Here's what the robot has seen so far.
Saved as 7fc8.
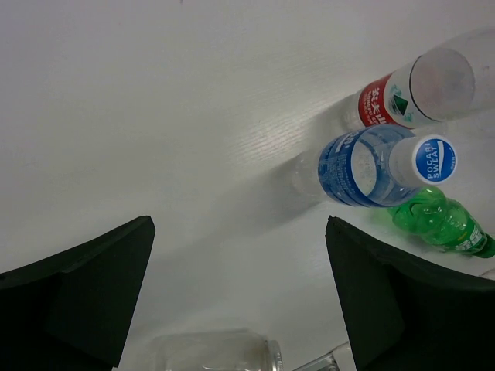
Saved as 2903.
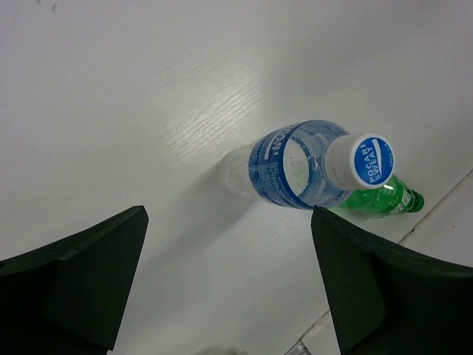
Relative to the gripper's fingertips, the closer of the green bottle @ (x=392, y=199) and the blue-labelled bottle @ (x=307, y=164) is the blue-labelled bottle.
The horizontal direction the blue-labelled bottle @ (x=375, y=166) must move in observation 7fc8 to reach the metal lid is left.
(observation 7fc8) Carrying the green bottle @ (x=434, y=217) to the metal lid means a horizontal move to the left in the frame.
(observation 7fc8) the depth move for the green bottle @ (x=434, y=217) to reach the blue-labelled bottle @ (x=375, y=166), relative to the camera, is closer
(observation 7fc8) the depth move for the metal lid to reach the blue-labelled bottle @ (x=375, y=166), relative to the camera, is closer
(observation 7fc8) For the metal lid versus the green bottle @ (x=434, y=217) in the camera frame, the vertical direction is down.
